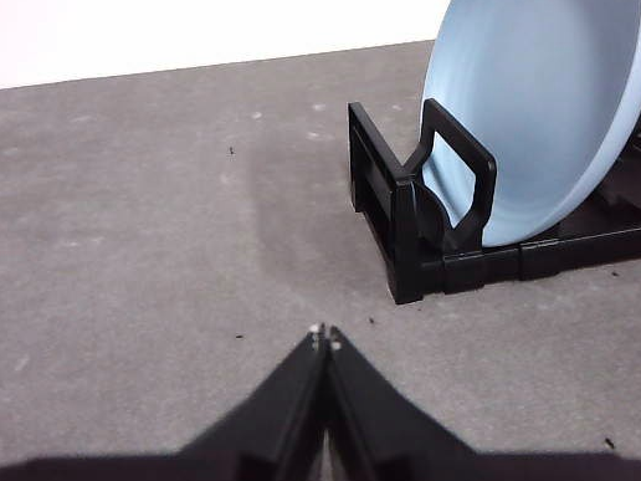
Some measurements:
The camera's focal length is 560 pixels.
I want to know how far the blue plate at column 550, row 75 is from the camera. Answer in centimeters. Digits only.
32.0
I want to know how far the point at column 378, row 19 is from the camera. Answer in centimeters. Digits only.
74.7
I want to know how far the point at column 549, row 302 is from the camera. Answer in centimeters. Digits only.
31.0
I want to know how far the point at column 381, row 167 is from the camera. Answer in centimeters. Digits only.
31.4
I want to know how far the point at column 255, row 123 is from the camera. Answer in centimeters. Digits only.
55.6
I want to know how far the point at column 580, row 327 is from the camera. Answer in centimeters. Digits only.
29.3
